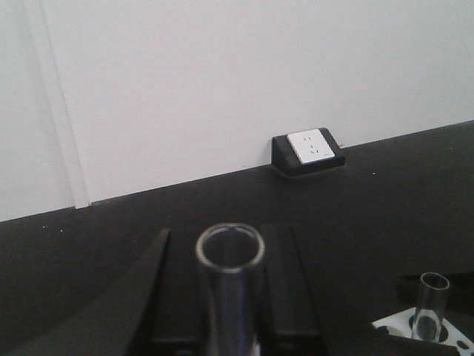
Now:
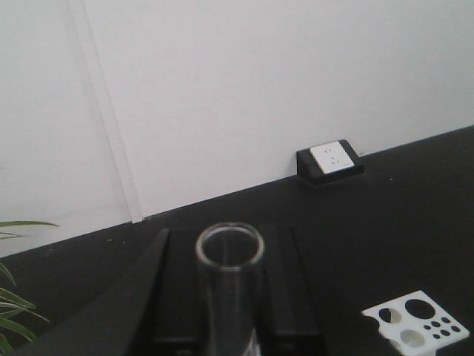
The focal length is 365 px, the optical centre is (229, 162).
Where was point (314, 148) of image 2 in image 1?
[292, 135]
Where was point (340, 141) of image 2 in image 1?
[320, 129]
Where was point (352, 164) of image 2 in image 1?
[332, 155]
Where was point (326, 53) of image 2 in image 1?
[312, 27]
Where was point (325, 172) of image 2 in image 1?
[303, 162]
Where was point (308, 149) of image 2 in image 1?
[285, 136]
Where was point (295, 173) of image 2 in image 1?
[269, 161]
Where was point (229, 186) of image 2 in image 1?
[195, 172]
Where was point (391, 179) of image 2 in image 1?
[374, 173]
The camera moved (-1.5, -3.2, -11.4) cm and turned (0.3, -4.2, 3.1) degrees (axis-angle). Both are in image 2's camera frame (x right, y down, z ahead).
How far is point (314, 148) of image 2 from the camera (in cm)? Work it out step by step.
In image 1: (292, 135)
Lens distortion: small
Corrected for the turn = (292, 135) rotated by (-0.3, 4.2, -3.1) degrees = (318, 132)
Parallax in y = 132 - 148 = -16 px
Pixels from centre = 132 - 162 = -30 px
Depth = (focal length × move down - pixels from centre × move ahead) / parallax = (365 × (-3.2) - (-30) × (-11.4)) / (-16) = (-1168 - 342) / (-16) = -1510 / (-16) = 94.4 cm
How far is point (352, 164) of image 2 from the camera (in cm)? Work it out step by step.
In image 1: (332, 155)
Lens distortion: small
Corrected for the turn = (332, 155) rotated by (-0.3, 4.2, -3.1) degrees = (361, 150)
Parallax in y = 150 - 164 = -14 px
Pixels from centre = 150 - 162 = -12 px
Depth = (focal length × move down - pixels from centre × move ahead) / parallax = (365 × (-3.2) - (-12) × (-11.4)) / (-14) = (-1168 - 136.8) / (-14) = -1304.8 / (-14) = 93.2 cm
